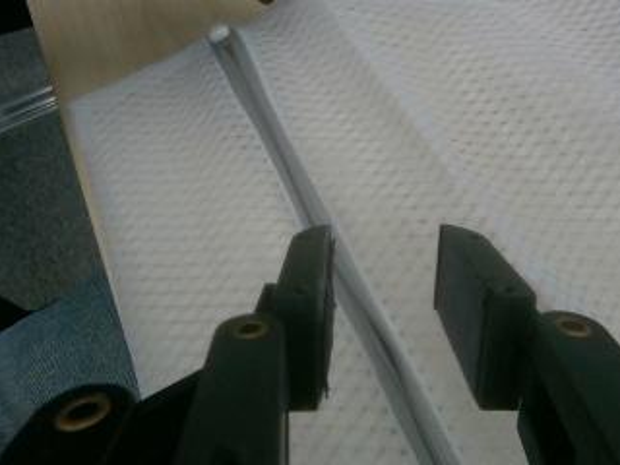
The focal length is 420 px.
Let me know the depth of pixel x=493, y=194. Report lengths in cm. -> Around 18.1 cm
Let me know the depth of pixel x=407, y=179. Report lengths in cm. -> Around 19.0 cm
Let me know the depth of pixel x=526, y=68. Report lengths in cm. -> Around 20.4 cm
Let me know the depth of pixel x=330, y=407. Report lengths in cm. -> Around 15.5 cm
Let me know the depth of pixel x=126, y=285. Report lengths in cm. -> Around 18.3 cm
